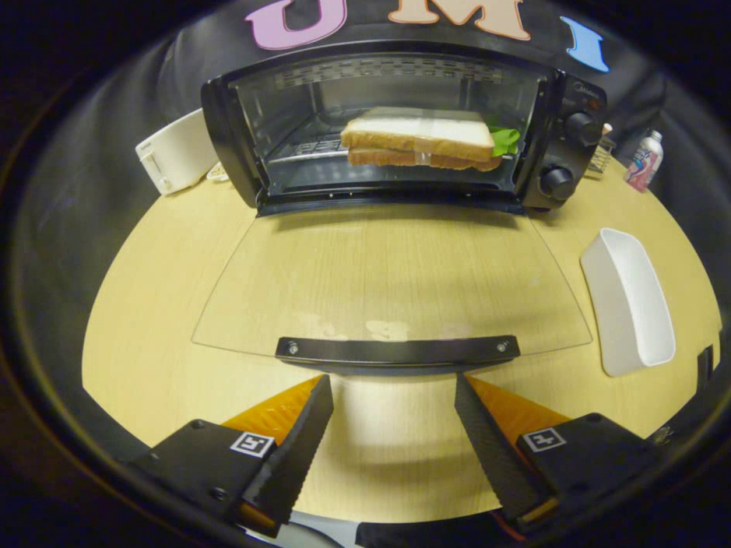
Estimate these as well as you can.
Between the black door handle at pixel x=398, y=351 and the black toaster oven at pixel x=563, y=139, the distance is 0.234 metres.
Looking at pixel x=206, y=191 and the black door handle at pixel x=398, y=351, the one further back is pixel x=206, y=191.
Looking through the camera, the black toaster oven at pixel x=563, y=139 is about 0.136 metres away.
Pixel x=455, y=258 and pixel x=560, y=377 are 0.144 metres apart.
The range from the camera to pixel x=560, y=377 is 0.132 metres.
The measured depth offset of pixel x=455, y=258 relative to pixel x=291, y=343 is 0.061 metres.
